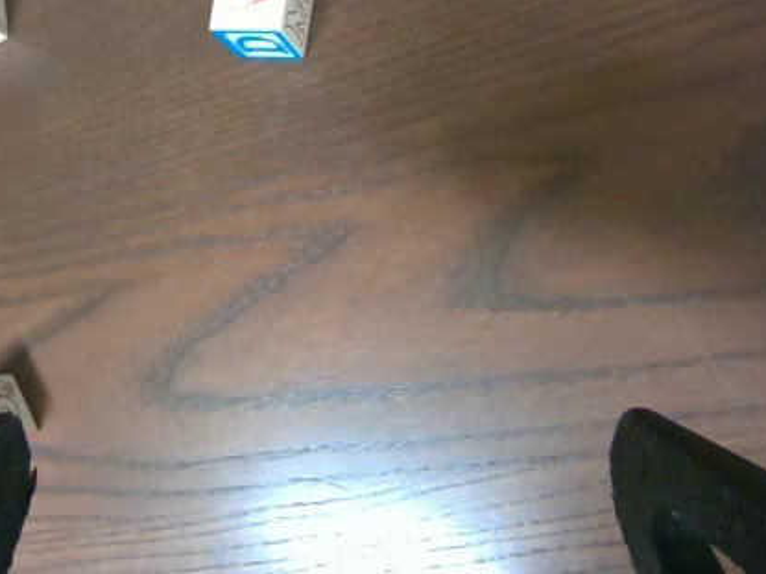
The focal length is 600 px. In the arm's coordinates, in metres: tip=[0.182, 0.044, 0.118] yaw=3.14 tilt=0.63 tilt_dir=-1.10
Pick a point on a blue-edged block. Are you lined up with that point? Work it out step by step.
Blue-edged block: pixel (266, 47)
Spot straight below the gripper: (428, 376)
Error right in the picture ≈ -0.059 m
Error up in the picture ≈ 0.128 m
Picture right, in the arm's axes = (cos(yaw), sin(yaw)) = (cos(3.14), sin(3.14)) = (-1.000, 0.002)
Picture up, in the arm's axes = (-sin(yaw), cos(yaw)) = (-0.002, -1.000)
Move = error right × picture right + error up × picture up = -0.059 × (-1.000, 0.002) + 0.128 × (-0.002, -1.000) = (0.059, -0.128) m
Goal = tip + move = (0.182, 0.044) + (0.059, -0.128) = (0.241, -0.084) m
Distance to move = √(0.059² + (-0.128)²) = 0.141 m
Lined up (within 0.02 m)? 0.141 ≥ 0.02, so no
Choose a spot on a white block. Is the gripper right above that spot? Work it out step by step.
White block: pixel (263, 10)
Spot straight below the gripper: (428, 376)
Error right in the picture ≈ -0.054 m
Error up in the picture ≈ 0.135 m
Picture right, in the arm's axes = (cos(yaw), sin(yaw)) = (cos(3.14), sin(3.14)) = (-1.000, 0.002)
Picture up, in the arm's axes = (-sin(yaw), cos(yaw)) = (-0.002, -1.000)
Move = error right × picture right + error up × picture up = -0.054 × (-1.000, 0.002) + 0.135 × (-0.002, -1.000) = (0.054, -0.135) m
Goal = tip + move = (0.182, 0.044) + (0.054, -0.135) = (0.236, -0.091) m
Distance to move = √(0.054² + (-0.135)²) = 0.145 m
Lined up (within 0.02 m)? 0.145 ≥ 0.02, so no
